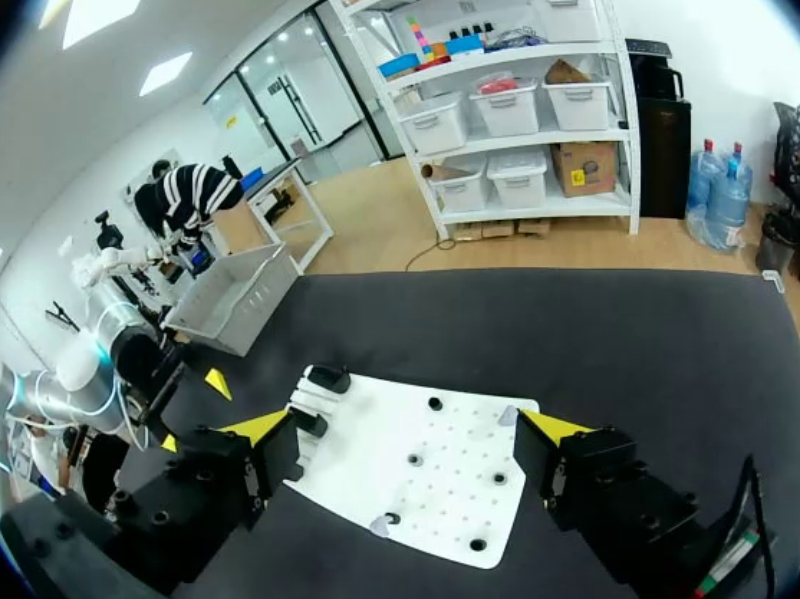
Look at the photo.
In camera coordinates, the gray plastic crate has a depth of 65 centimetres.
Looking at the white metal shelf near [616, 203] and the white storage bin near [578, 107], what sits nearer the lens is the white storage bin.
